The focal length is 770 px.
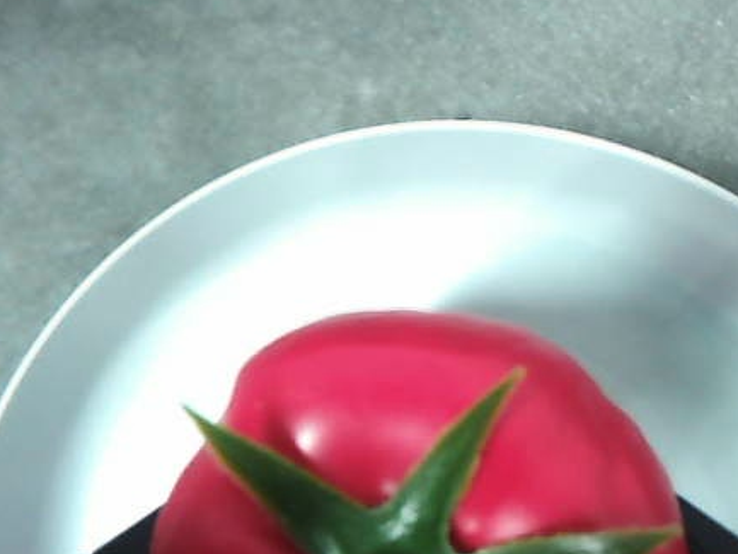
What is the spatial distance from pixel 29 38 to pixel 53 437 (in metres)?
0.090

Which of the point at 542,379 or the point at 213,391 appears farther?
the point at 213,391

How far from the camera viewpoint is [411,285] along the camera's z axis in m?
0.153

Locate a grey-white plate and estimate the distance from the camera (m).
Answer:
(201, 295), 0.157 m

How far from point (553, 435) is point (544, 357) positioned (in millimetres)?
11

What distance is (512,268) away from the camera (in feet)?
0.489

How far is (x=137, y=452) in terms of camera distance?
0.159 metres

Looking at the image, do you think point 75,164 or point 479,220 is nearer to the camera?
point 479,220

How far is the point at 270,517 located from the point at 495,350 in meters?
0.032

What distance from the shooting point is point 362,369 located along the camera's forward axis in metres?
0.090

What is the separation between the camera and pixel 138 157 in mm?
173

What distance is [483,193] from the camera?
0.482ft

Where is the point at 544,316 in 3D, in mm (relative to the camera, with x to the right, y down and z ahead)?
(34, 8, 147)

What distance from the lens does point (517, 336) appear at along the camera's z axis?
0.314 ft

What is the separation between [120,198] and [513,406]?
0.381ft

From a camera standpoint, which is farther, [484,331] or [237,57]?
[237,57]

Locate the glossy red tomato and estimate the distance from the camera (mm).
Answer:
[423, 449], 83 mm

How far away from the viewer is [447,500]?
0.080 m

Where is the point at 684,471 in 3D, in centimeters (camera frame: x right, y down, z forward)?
(5.9, 3.6, 13.9)
